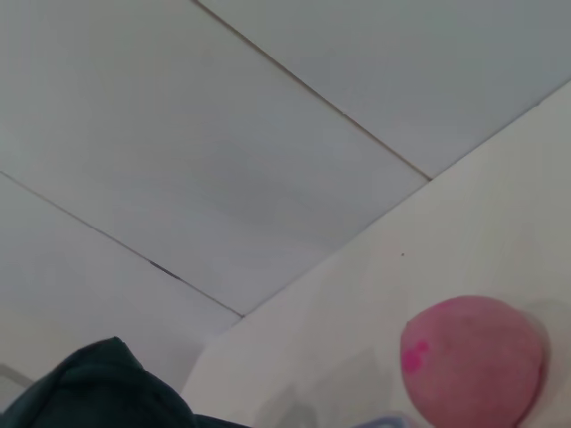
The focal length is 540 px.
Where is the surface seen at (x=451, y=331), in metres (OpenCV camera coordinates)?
(0.074, 0.054, 0.254)

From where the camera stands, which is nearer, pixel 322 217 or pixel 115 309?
pixel 322 217

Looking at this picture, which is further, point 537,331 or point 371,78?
point 371,78

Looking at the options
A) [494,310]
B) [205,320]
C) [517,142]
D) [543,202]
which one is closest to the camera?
[494,310]

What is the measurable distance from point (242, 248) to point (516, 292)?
0.37 metres

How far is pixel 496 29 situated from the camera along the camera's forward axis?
0.37 meters

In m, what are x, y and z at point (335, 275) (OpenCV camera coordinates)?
(0.044, 0.060, 0.540)

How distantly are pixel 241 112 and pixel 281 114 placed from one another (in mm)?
38

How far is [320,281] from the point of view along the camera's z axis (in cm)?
56.6

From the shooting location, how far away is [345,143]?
47.4 centimetres

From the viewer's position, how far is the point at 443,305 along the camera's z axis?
27.1 cm

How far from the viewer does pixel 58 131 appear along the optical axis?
0.57 m

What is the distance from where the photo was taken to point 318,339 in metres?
0.49

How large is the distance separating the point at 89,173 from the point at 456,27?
41.7cm

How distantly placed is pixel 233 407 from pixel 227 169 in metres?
0.25

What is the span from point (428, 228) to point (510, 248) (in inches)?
4.19

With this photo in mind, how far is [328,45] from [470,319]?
0.807ft

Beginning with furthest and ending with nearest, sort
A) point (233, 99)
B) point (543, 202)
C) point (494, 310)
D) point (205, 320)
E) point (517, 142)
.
point (205, 320)
point (233, 99)
point (517, 142)
point (543, 202)
point (494, 310)

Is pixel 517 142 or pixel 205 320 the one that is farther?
pixel 205 320

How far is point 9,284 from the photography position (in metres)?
0.87

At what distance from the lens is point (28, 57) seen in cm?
51.2

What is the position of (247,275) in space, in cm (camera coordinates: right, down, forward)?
(-5.4, 7.3, 66.2)

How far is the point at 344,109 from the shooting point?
1.477 feet
